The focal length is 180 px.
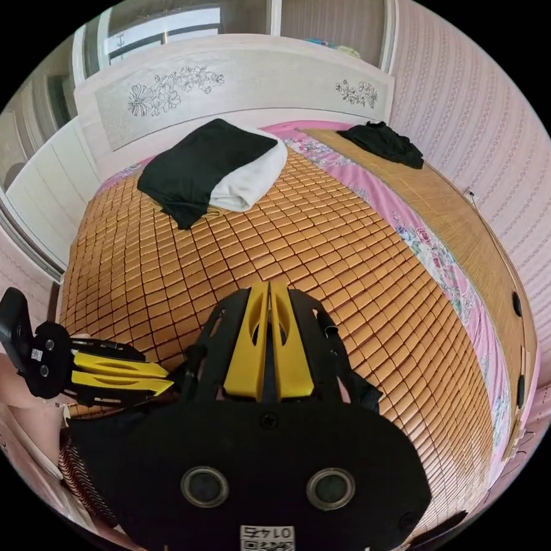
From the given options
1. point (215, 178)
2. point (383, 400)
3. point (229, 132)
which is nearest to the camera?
point (383, 400)

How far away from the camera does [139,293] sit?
0.235m

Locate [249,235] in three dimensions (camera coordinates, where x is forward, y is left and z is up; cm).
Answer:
(30.1, 4.5, 6.9)

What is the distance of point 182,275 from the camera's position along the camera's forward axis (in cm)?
25.8

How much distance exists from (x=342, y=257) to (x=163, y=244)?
32.7 centimetres

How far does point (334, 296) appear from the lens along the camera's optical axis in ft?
0.840

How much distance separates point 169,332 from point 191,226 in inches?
7.96

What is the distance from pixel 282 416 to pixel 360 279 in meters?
0.274

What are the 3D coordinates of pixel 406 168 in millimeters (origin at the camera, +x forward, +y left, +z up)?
(595, -610, 503)

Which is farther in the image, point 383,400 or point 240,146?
point 240,146

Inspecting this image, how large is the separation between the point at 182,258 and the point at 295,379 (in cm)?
28.0

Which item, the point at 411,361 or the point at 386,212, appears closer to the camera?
the point at 411,361

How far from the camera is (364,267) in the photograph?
287mm

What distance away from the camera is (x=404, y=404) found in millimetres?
172

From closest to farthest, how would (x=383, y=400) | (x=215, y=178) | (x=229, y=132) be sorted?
(x=383, y=400) < (x=215, y=178) < (x=229, y=132)

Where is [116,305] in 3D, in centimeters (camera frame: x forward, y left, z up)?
(22.1, 26.8, -4.7)

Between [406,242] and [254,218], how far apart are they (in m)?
0.343

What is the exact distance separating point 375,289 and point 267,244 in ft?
0.649

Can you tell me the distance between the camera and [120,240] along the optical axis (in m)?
0.293

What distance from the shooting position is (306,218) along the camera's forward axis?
1.096ft

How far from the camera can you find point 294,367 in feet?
0.209

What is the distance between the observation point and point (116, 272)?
0.829ft

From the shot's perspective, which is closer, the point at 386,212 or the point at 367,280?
the point at 367,280
